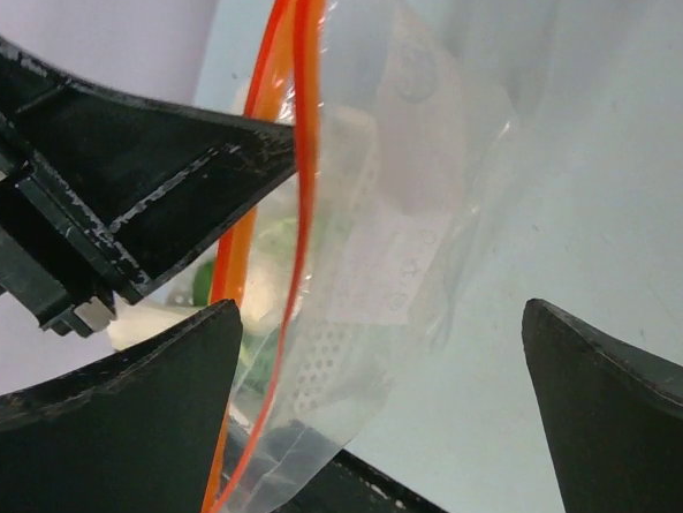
How far is the zip-top bag at (399,231) from me, looking through this camera?
=> Approximately 453mm
Report the depth value at point (665,224).
=> Approximately 316mm
Find the depth of point (653,409).
=> Approximately 74mm
Camera distance of point (104,455)?
=> Approximately 81mm
Find the depth of point (526,436).
=> Approximately 362mm
Work out how far point (305,178) is from the camera's viewpoint.
=> Approximately 191mm
